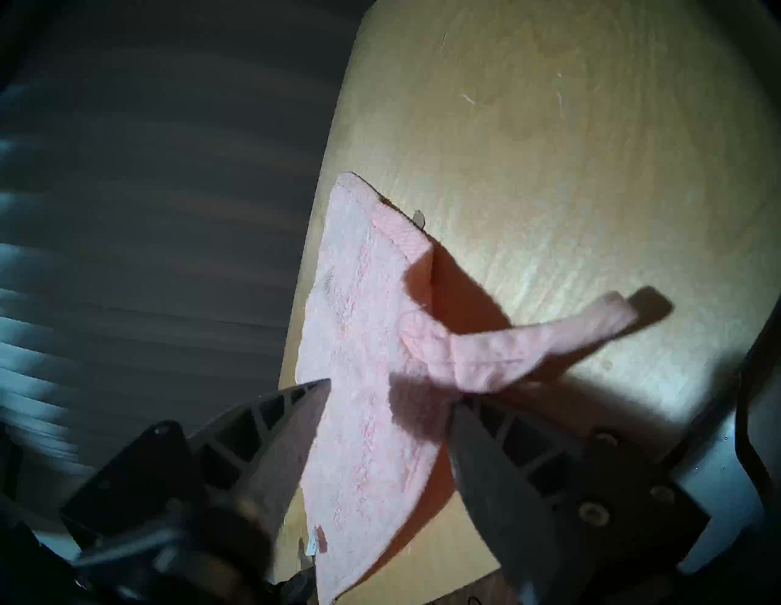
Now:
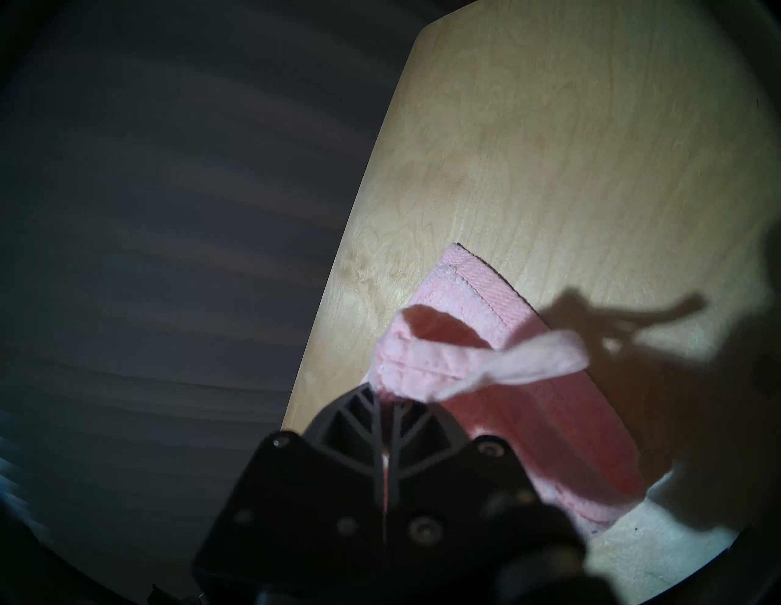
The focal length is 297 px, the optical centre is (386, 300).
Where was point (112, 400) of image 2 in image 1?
[161, 336]
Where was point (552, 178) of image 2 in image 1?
[371, 131]
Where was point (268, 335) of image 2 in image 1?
[289, 279]
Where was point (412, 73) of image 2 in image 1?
[352, 52]
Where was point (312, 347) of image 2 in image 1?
[299, 273]
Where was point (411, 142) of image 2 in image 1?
[343, 109]
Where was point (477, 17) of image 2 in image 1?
[378, 8]
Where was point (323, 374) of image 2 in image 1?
[301, 289]
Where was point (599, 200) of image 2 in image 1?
[378, 142]
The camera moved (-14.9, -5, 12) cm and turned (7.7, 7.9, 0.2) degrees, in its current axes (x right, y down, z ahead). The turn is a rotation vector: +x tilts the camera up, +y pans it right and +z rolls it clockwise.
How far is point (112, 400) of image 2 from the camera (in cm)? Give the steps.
In image 1: (161, 336)
Lens distortion: too large to triangulate
Depth: about 91.9 cm
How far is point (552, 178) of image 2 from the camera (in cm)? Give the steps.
In image 1: (371, 131)
Lens distortion: too large to triangulate
Depth: about 16.2 cm
